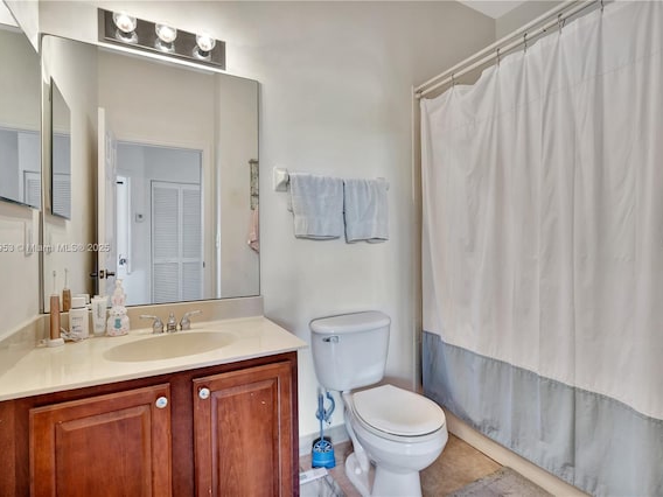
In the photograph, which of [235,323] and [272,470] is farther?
[235,323]

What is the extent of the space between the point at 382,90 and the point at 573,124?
106 cm

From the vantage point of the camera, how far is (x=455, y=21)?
241 cm

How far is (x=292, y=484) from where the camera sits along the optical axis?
50.9 inches

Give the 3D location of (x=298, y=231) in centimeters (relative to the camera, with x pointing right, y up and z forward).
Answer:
(-17, 9, 182)

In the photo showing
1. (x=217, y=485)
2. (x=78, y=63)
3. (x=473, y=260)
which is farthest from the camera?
(x=473, y=260)

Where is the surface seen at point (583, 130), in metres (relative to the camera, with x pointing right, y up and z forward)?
(0.99, 0.47, 1.41)

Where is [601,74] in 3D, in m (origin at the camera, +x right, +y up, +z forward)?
(1.02, 0.66, 1.36)

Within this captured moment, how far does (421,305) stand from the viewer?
7.44 feet

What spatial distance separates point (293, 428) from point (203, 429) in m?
0.32

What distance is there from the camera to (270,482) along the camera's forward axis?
1256 millimetres

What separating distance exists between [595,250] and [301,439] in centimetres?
162

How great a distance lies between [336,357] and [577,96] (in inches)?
60.4

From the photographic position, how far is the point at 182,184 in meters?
1.63

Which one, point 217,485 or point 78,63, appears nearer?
point 217,485

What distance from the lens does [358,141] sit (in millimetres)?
2061

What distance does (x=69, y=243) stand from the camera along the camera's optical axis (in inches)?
55.8

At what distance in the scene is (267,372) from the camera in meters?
1.24

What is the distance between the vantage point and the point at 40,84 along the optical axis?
50.8 inches

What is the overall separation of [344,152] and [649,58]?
1287mm

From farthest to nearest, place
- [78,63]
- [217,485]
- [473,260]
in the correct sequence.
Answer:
[473,260]
[78,63]
[217,485]

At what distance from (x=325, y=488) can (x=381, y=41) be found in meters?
2.42

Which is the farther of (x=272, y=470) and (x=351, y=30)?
(x=351, y=30)
